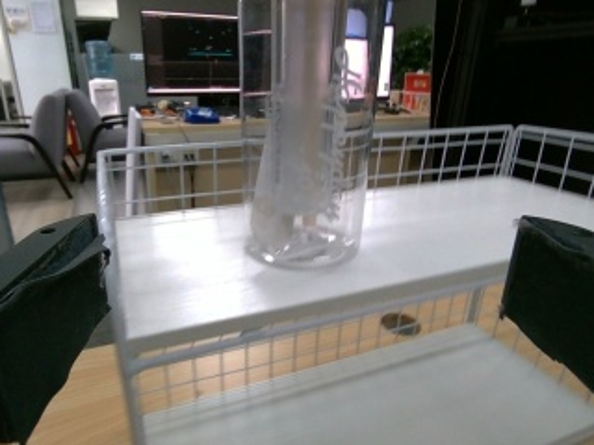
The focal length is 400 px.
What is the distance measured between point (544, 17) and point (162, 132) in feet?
4.246

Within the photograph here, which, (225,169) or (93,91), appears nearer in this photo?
(225,169)

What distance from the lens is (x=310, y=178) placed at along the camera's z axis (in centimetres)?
20.6

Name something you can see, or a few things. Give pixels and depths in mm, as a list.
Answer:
- jar [303,139]: 199 mm

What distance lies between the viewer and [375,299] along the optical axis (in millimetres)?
214

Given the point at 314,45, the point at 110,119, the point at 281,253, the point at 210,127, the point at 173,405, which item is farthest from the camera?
the point at 110,119

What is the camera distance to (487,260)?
0.804ft

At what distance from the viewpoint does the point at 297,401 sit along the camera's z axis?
383 millimetres

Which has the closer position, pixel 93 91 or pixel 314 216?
pixel 314 216

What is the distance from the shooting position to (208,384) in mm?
400

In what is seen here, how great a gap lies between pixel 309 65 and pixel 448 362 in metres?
0.375

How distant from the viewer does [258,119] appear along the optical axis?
8.00 inches

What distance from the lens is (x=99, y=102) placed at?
4.557 meters

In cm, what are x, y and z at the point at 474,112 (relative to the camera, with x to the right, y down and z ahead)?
(57.2, -35.9, 136.0)

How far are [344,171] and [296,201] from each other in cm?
2.9

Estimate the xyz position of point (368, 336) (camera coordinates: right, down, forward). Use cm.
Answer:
(8.6, 13.9, 50.0)

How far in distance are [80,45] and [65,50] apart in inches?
7.23

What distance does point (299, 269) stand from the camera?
8.94 inches
